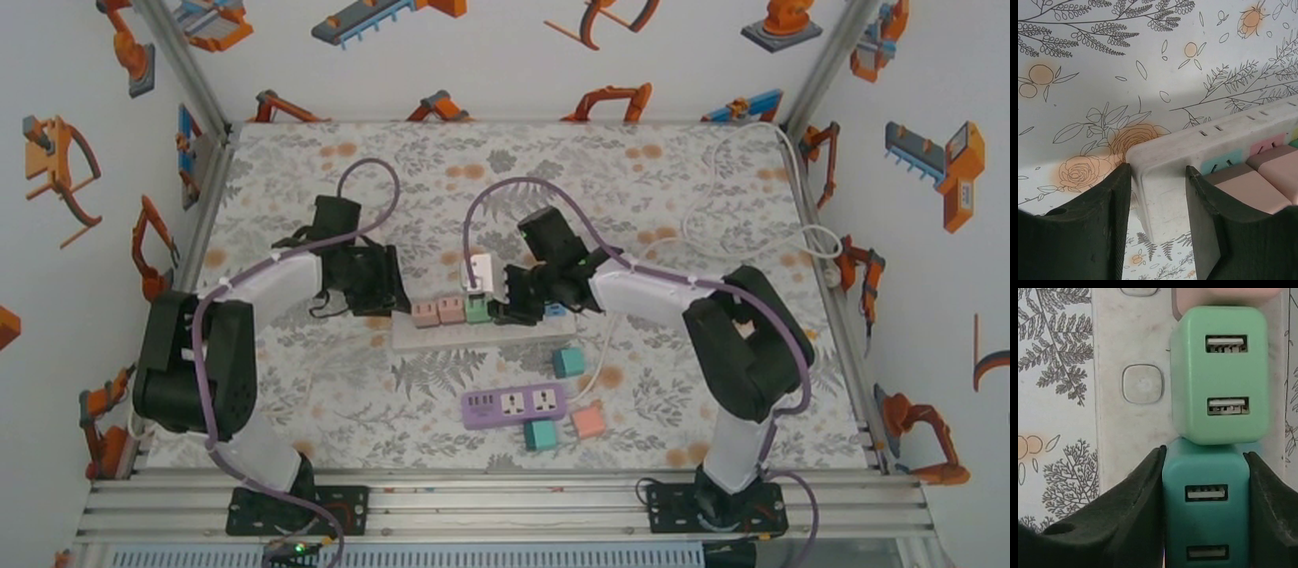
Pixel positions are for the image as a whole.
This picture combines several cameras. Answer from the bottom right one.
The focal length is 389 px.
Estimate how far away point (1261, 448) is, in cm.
16.2
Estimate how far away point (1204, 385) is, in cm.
11.0
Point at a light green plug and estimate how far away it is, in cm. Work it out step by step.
Location: (1219, 377)
Edge pixels: (1218, 306), (1220, 443)
Size in the image = √((1220 - 1218)² + (443 - 306)²) = 137 px
Actual size ≈ 3.9 cm
Depth = focal length · actual size / size in the image = 389 · 3.9 / 137 = 11.1 cm
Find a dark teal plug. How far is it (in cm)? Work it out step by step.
Location: (1204, 515)
Edge pixels: (1165, 513), (1249, 513)
Size in the image = 1249 - 1165 = 84 px
Actual size ≈ 2.4 cm
Depth = focal length · actual size / size in the image = 389 · 2.4 / 84 = 11.1 cm
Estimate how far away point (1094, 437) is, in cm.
18.0
